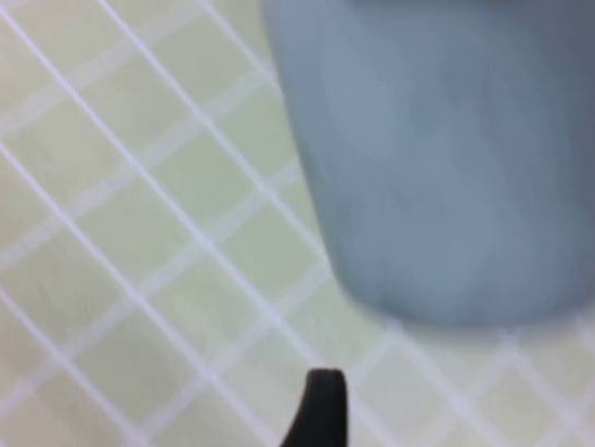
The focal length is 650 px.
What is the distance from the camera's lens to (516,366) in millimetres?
347

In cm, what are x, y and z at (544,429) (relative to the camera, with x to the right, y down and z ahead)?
(12.5, 10.4, 33.5)

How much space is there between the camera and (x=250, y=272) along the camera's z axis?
0.308m

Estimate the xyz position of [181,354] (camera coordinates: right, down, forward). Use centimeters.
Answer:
(-5.1, 5.8, 28.9)

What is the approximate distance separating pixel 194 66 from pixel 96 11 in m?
0.052

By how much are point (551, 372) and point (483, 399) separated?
0.161ft

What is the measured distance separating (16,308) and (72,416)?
0.051 m

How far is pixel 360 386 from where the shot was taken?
1.016 ft

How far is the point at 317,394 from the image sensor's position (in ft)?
0.351

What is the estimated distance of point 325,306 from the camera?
0.313 metres

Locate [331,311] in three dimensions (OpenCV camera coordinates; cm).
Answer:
(1.6, 4.2, 31.3)

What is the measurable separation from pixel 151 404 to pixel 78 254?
0.073m

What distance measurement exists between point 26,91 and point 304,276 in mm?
153

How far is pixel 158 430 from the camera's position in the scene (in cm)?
27.7

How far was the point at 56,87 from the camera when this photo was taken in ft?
0.993

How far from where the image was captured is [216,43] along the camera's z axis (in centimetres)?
33.9

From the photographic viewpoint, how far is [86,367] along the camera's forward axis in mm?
276

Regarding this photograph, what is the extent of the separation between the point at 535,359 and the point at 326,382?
272mm
